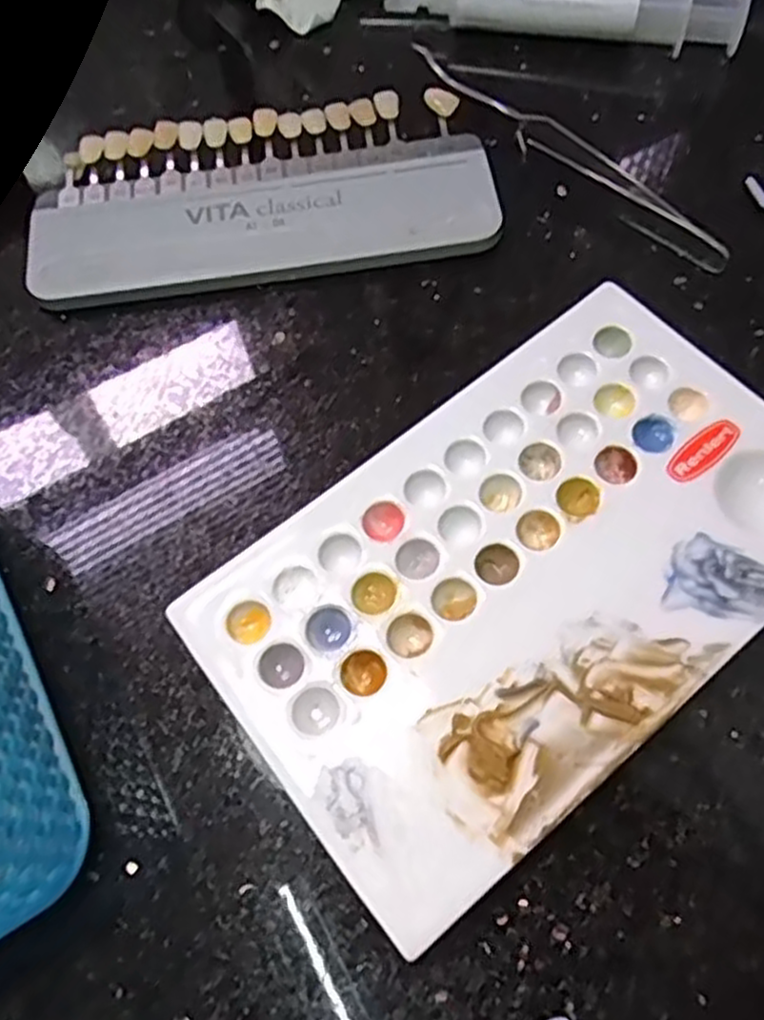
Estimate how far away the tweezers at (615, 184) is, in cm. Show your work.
Opposite edges: (412, 44), (729, 256)
True span parallel to the image plane ≈ 12.4 cm
Span in the image = √((729 - 412)² + (256 - 44)²) = 381 px
Focal length ≈ 760 px
Depth = focal length · true span / span in the image = 760 · 12.4 / 381 = 24.7 cm
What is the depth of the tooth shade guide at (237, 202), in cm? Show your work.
Opposite edges: (28, 230), (491, 167)
True span parallel to the image plane ≈ 15.3 cm
Span in the image = √((491 - 28)² + (230 - 167)²) = 467 px
Depth = focal length · true span / span in the image = 760 · 15.3 / 467 = 24.9 cm
